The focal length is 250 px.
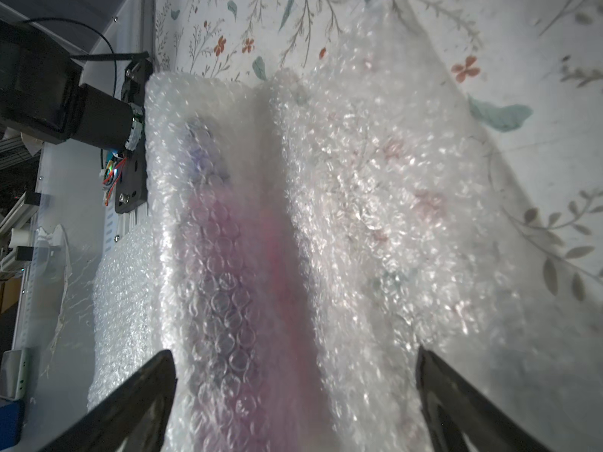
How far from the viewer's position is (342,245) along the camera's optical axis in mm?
156

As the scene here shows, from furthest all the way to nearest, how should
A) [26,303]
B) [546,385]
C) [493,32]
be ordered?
[26,303] > [493,32] > [546,385]

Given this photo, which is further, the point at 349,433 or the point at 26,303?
the point at 26,303

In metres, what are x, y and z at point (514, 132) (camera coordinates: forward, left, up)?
(0.117, -0.097, 0.040)

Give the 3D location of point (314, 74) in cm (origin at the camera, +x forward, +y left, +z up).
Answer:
(18.5, -0.9, 10.4)

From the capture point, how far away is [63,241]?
0.454m

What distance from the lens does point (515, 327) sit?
0.355 ft

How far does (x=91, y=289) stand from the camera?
0.360m

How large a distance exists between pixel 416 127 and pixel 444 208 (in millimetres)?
45

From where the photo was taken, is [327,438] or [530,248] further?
[327,438]

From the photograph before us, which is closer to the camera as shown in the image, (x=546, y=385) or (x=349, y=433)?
(x=546, y=385)

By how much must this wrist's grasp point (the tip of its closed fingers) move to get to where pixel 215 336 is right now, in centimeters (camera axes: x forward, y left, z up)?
(3.6, 4.4, -0.4)

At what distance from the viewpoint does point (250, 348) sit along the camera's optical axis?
136 mm

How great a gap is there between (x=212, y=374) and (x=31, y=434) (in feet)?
1.757

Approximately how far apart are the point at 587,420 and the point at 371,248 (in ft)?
0.320

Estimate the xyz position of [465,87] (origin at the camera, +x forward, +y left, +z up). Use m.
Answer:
(0.130, -0.084, 0.066)

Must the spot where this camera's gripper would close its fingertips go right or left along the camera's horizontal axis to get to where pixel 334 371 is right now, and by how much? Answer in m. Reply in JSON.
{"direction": "right", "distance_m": 0.019}

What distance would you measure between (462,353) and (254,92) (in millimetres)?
216

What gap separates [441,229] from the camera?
0.128 meters

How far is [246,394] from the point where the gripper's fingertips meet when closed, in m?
0.050

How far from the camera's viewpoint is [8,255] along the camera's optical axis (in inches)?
22.33

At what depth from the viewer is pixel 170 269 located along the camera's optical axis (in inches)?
5.40

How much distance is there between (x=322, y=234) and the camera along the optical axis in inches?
6.47

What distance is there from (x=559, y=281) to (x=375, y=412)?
99 mm

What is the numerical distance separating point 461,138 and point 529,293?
72mm

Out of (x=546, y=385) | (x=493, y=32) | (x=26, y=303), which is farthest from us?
(x=26, y=303)

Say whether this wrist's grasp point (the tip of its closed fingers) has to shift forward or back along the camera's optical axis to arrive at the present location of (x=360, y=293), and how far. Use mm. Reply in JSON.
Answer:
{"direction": "forward", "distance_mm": 50}
